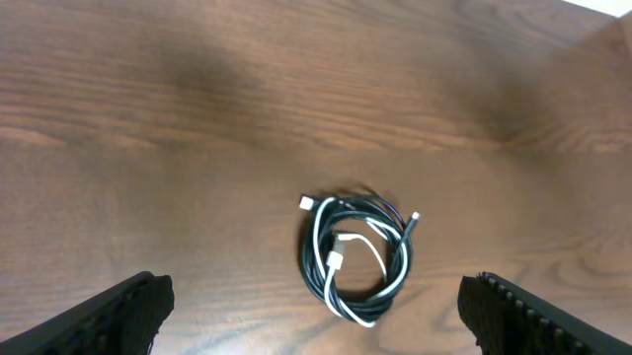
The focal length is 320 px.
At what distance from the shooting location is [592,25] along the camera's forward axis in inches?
28.69

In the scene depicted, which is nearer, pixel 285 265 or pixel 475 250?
pixel 285 265

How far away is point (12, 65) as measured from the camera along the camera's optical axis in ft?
0.946

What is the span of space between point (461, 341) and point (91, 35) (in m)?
0.544

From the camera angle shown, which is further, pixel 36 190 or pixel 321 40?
pixel 321 40

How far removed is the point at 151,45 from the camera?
1.113 feet

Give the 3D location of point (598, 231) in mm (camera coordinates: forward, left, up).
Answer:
(558, -493, -94)

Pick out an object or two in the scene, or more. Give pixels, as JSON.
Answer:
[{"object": "cables", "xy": [315, 250]}]

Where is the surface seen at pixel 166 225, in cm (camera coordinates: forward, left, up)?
(30.5, 14.6, -4.5)

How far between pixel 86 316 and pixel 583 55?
3.014 ft

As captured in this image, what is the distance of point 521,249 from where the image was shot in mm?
477

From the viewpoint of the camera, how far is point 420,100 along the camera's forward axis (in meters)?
0.468

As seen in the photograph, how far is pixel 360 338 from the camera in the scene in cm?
35.2

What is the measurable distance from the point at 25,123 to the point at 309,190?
0.272 metres

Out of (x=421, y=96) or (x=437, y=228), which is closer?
(x=437, y=228)

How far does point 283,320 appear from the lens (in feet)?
1.069

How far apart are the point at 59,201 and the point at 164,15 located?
0.222 m

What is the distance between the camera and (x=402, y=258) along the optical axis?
367mm
